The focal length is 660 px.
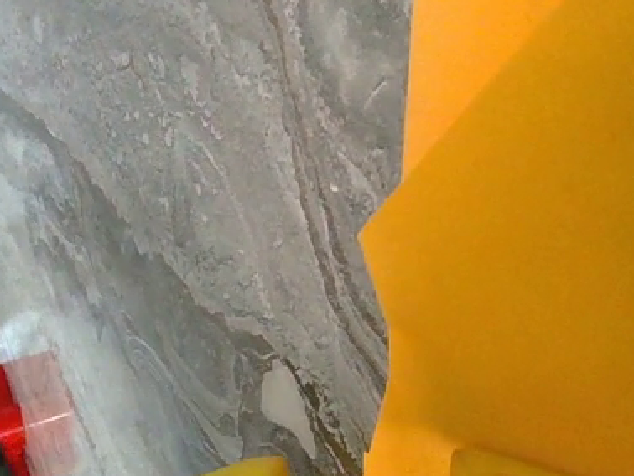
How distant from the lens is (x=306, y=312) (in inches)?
5.02

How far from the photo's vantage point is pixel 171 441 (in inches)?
8.16

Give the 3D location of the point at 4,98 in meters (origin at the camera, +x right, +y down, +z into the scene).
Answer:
(-0.143, -0.064, 0.310)

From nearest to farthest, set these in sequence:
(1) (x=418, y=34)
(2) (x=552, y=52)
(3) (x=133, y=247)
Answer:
(2) (x=552, y=52) < (1) (x=418, y=34) < (3) (x=133, y=247)

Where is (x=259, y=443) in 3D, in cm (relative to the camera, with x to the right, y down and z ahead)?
(-1.3, 4.9, 15.6)

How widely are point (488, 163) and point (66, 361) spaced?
275 mm

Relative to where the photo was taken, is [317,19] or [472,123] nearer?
[472,123]

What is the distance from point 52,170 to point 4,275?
16.4cm

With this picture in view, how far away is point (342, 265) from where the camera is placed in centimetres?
11.5

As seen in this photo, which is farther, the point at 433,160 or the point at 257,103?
the point at 257,103

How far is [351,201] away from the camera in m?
0.110

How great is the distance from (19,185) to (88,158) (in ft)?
0.376

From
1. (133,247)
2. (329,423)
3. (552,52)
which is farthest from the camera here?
(133,247)

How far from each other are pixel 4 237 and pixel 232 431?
0.263 meters

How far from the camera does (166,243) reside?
0.591ft

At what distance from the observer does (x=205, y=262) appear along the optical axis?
0.162m

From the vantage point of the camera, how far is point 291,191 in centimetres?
12.4

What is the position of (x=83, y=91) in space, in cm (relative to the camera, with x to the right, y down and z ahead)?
(-7.5, -4.7, 21.6)

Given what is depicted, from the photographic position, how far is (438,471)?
0.095 metres

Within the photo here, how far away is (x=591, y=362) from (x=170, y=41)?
0.402 ft

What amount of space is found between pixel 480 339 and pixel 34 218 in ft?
0.878

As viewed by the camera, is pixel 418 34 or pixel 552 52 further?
pixel 418 34

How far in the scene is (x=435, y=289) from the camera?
0.088m
